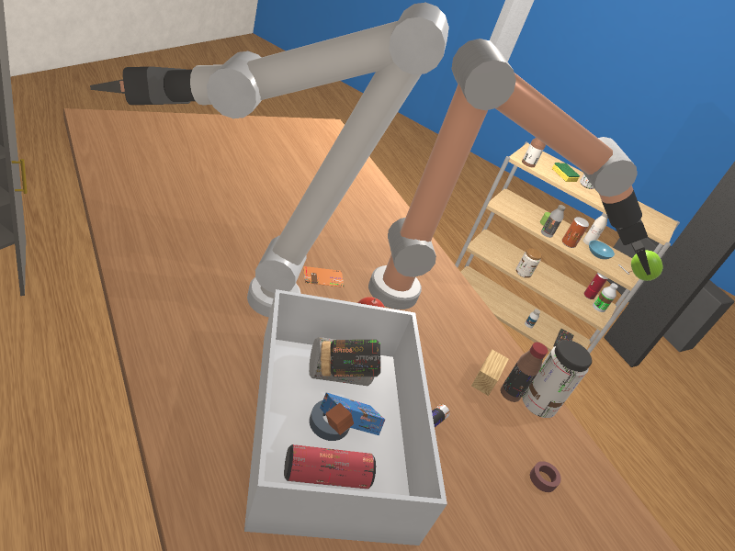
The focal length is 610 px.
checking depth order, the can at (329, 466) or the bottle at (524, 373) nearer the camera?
the can
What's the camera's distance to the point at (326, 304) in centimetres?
108.7 centimetres
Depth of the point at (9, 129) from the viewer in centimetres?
190.3 centimetres
